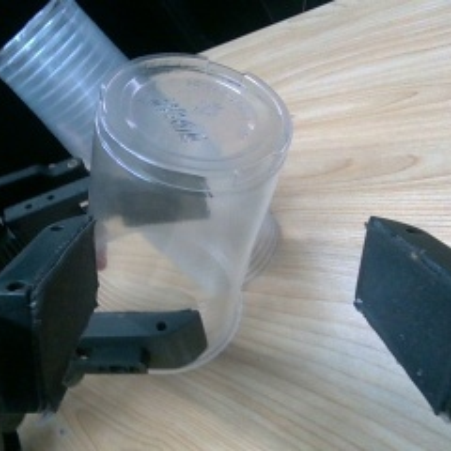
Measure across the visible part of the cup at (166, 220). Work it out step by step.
True size ≈ 7.7 cm
Opposite edges: (141, 310), (211, 62)
Size in the image = sqrt((211 - 141)^2 + (310 - 62)^2) = 258 px
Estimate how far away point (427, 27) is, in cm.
31.5
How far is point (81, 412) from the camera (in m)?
0.279
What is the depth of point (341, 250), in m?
0.232
